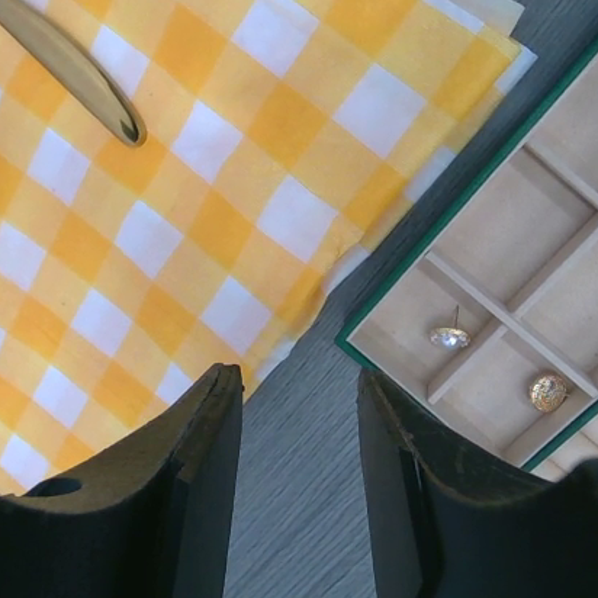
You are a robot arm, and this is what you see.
[request] Would it be a mistake to describe the gold stud at 547,391 as being to the left of the pale stud at 449,337 in this photo?
[reply] yes
[request] Trading the positions of the gold stud at 547,391 and the pale stud at 449,337, which of them, the gold stud at 547,391 or the pale stud at 449,337, moves to the right?
[reply] the pale stud
